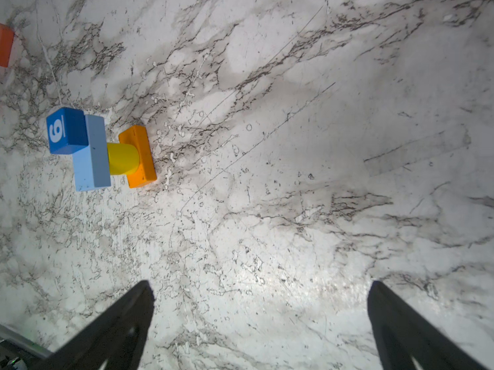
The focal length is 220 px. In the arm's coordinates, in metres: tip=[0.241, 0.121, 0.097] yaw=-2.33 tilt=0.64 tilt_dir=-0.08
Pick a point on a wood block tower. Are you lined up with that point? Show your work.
Wood block tower: pixel (90, 163)
Spot straight below the gripper: (306, 239)
Gap right in the image ≈ -0.168 m
Gap up in the image ≈ 0.057 m
Image right, in the arm's axes = (cos(yaw), sin(yaw)) = (cos(-2.33), sin(-2.33)) = (-0.688, -0.725)
Image up, in the arm's axes = (-sin(yaw), cos(yaw)) = (0.725, -0.688)
Move = gap right × image right + gap up × image up = -0.168 × (-0.688, -0.725) + 0.057 × (0.725, -0.688) = (0.157, 0.083) m
Target = tip + move = (0.241, 0.121) + (0.157, 0.083) = (0.398, 0.204) m
Distance to move = √(0.157² + 0.083²) = 0.178 m
Lined up (within 0.02 m)? 0.178 ≥ 0.02, so no
